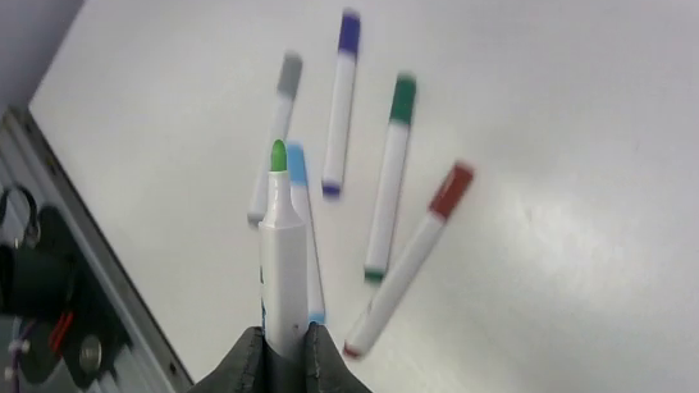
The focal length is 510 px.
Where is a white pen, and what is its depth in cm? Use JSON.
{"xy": [350, 24], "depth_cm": 33.1}
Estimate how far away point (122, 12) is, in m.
0.509
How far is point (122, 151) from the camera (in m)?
0.463
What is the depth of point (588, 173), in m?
0.238
